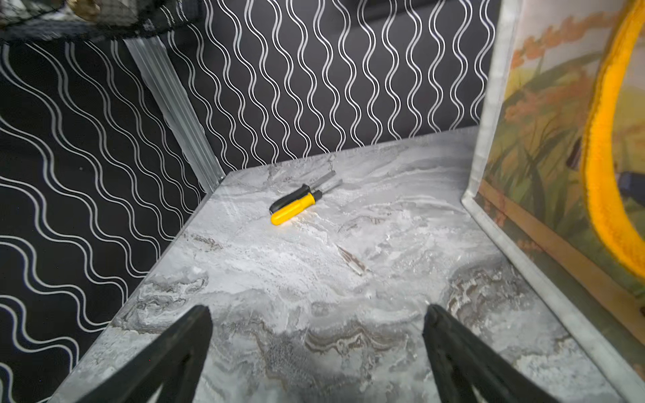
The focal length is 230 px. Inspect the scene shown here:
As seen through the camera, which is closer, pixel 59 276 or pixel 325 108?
pixel 59 276

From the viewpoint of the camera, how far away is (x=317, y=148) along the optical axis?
544 millimetres

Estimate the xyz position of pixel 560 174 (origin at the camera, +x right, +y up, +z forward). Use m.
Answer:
(0.188, 0.013, 0.175)

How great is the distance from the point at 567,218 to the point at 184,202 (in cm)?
58.4

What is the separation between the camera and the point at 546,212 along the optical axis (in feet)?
0.62

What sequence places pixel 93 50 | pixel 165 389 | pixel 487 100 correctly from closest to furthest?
pixel 165 389
pixel 487 100
pixel 93 50

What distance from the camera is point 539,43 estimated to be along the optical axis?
0.17 meters

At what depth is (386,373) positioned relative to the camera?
0.562 feet

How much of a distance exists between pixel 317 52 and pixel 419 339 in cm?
48.0

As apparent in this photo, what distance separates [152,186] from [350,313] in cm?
41.7

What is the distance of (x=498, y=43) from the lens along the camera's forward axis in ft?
0.66

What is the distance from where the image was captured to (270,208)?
36.3cm

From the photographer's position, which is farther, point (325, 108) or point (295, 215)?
point (325, 108)

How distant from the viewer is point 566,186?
0.17 metres

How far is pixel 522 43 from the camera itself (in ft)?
0.61

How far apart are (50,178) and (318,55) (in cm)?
44.6

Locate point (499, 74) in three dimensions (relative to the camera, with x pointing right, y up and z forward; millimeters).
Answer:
(167, 101, 207)
